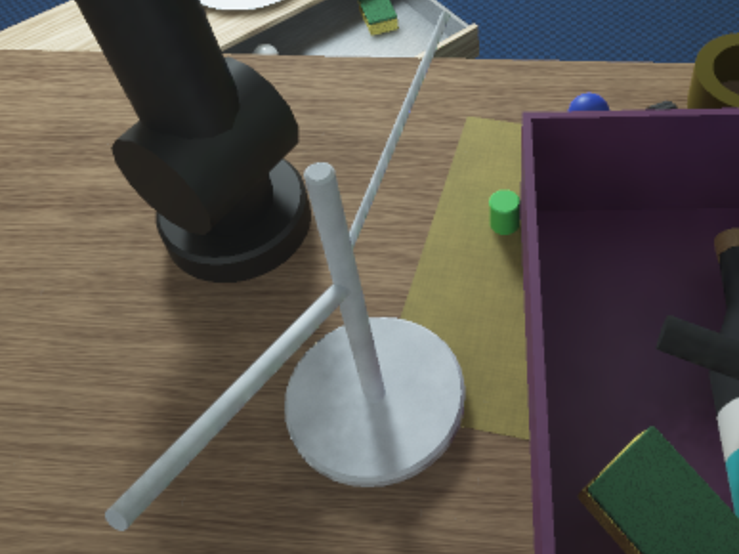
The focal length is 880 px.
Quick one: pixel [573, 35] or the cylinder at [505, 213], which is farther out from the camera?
pixel [573, 35]
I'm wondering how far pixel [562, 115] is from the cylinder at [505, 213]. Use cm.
10.3
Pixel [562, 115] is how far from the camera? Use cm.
66.6
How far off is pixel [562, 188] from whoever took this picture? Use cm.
73.4
